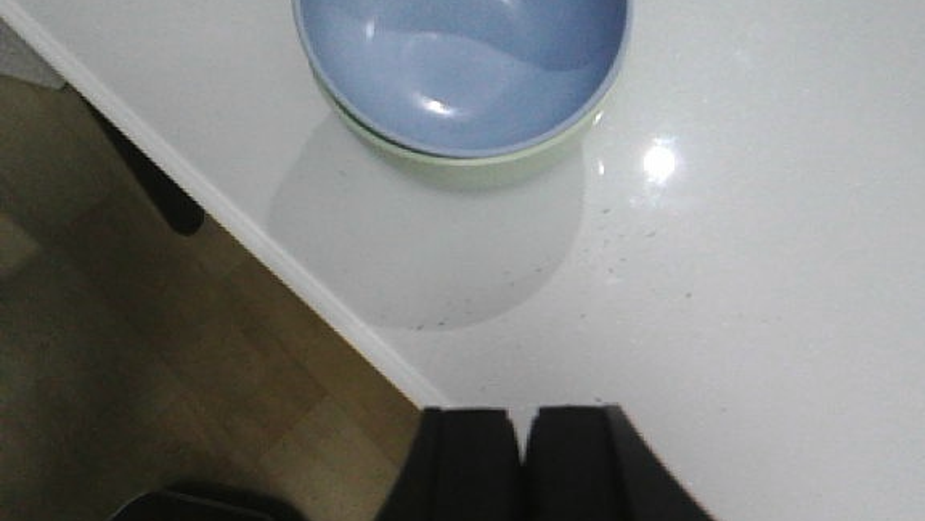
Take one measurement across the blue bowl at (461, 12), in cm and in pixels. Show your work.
True size ≈ 13.2 cm
Edges: (297, 23), (627, 23)
Size in pixels = 627 − 297 = 330 px
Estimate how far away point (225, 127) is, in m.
0.378
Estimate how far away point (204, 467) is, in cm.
102.7
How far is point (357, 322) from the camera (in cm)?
33.9
